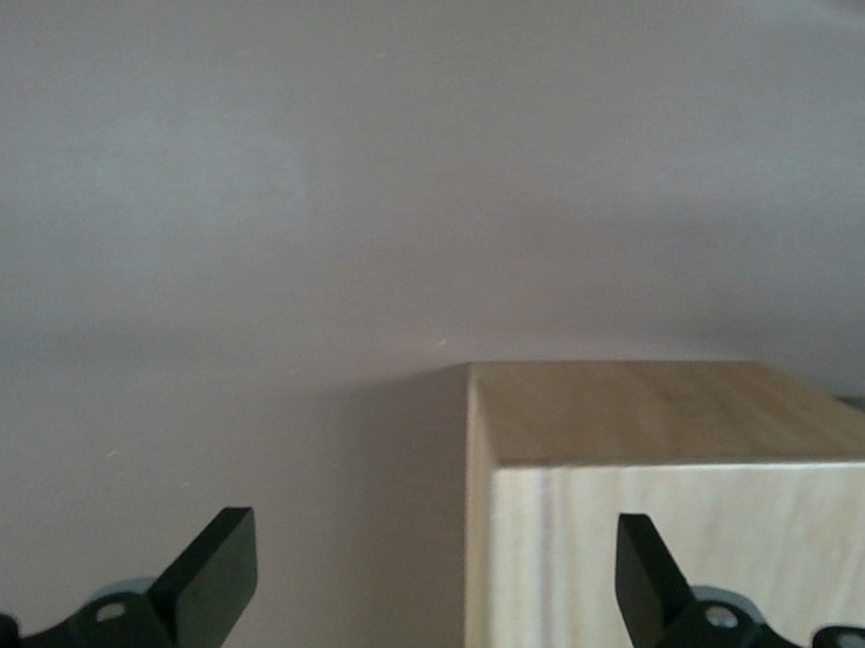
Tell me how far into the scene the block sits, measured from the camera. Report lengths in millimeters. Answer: The camera is 340 mm from the block.
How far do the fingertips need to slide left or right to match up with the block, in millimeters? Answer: 185 mm right, more or less.
